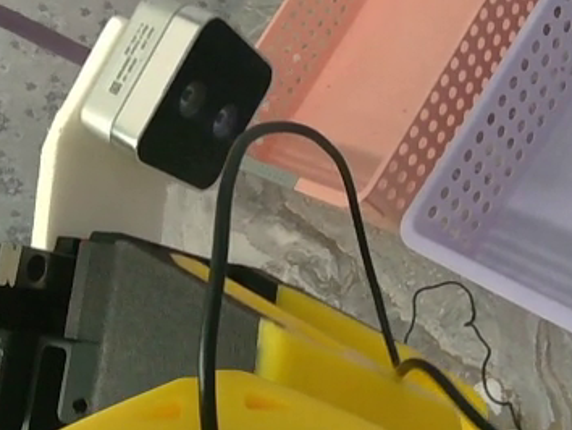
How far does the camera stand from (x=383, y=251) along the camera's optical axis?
51.6 cm

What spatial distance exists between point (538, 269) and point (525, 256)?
13mm

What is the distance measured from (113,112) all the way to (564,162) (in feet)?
1.265

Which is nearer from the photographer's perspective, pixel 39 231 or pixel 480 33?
pixel 39 231

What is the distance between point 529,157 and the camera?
0.465m

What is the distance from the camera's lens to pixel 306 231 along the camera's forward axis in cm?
57.0

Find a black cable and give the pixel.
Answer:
(218, 248)

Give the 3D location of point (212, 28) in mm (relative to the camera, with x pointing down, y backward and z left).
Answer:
(-47, -154, 18)

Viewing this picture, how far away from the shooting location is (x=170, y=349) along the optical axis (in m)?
0.112

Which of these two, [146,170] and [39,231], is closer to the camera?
[39,231]

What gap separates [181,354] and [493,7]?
436mm

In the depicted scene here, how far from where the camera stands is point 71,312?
4.97 inches

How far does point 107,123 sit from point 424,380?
0.333ft

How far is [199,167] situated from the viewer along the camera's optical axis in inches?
6.85

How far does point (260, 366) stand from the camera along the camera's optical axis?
10.3 centimetres

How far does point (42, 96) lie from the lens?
0.754 m

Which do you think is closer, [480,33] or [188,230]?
[480,33]

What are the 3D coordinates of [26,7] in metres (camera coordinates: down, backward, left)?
(-0.247, -0.704, 0.308)
